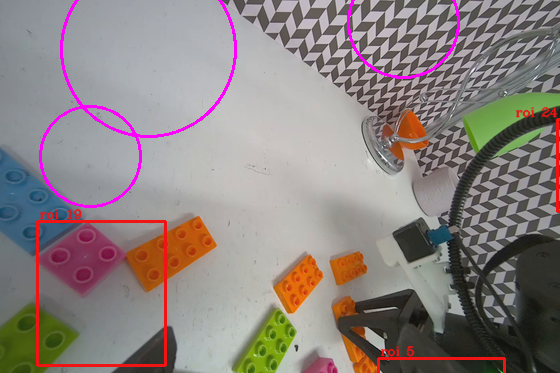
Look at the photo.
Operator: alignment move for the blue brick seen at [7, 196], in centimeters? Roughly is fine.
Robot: Left by 17 centimetres and up by 3 centimetres
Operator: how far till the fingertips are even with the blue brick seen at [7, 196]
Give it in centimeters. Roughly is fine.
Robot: 7 centimetres
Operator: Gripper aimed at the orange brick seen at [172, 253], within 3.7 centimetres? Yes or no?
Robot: No
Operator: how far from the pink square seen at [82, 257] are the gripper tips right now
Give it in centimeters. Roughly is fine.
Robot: 13 centimetres
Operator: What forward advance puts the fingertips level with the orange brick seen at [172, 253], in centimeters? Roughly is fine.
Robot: 9 centimetres
